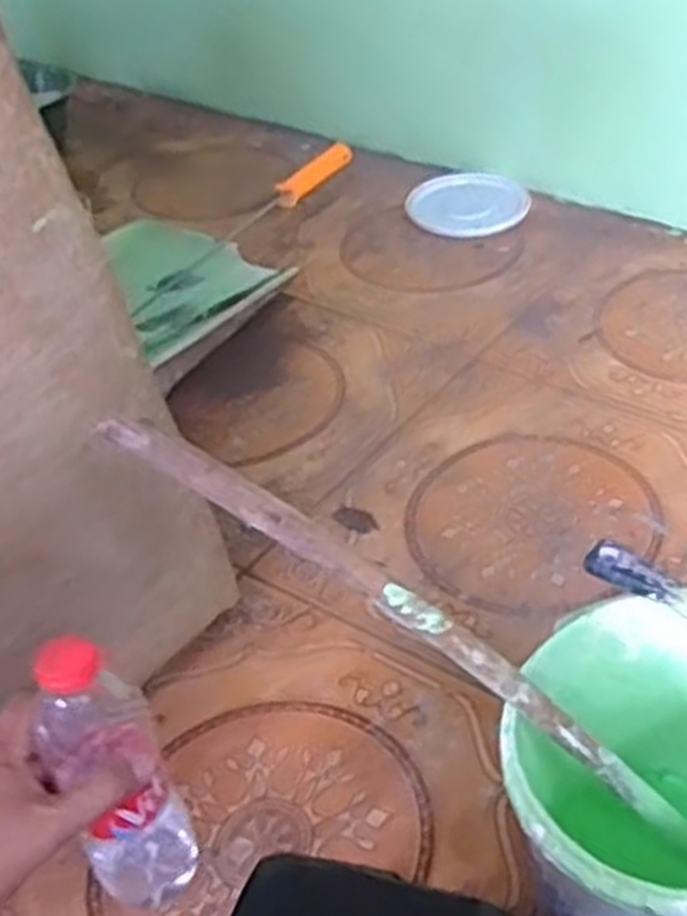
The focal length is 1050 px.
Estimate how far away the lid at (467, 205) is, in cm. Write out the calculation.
Endpoints: (404, 205), (531, 205)
Real size ≈ 18.7 cm
Size in pixels = 531 - 404 = 127 px
Depth = focal length * real size / size in pixels = 1050 * 18.7 / 127 = 154.6 cm
